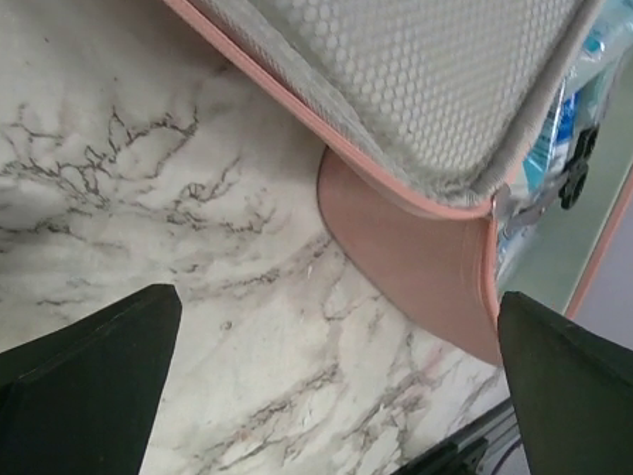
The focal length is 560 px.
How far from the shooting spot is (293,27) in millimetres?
130

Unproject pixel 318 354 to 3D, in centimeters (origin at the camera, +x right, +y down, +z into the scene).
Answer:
(0.1, 6.1, 29.2)

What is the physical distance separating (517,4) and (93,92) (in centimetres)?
13.0

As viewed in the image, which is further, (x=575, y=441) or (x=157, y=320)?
(x=157, y=320)

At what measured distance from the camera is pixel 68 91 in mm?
149

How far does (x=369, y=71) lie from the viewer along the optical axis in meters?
0.14

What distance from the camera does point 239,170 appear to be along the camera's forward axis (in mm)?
205

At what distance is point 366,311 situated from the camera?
318mm

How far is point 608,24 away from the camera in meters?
0.28

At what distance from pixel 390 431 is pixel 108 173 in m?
0.32

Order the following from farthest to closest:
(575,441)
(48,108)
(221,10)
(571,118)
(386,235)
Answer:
1. (571,118)
2. (386,235)
3. (48,108)
4. (221,10)
5. (575,441)

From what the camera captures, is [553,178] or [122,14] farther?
[553,178]

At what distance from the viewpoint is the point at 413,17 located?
0.491 ft

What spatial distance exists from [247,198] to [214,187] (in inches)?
0.73

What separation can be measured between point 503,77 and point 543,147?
0.371 feet

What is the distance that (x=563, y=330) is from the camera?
0.350 feet

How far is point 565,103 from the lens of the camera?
305 millimetres

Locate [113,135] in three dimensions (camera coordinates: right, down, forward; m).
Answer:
(-0.058, -0.029, 0.163)

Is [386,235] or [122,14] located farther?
[386,235]

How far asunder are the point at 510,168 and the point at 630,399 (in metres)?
0.12

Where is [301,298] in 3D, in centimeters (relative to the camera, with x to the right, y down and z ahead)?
(-0.7, 2.9, 26.4)

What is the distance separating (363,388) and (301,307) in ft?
0.36

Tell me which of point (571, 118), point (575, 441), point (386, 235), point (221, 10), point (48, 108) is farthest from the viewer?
point (571, 118)
